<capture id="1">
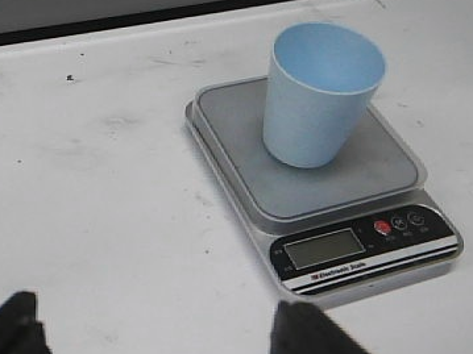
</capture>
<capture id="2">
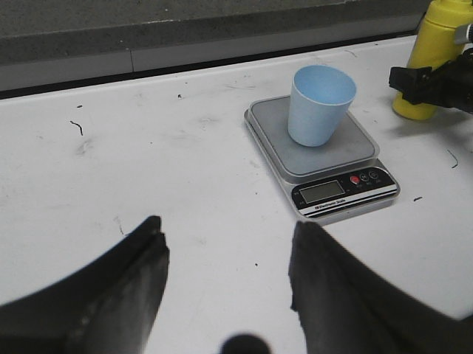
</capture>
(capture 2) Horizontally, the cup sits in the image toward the right.
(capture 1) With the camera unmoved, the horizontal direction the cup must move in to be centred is left.
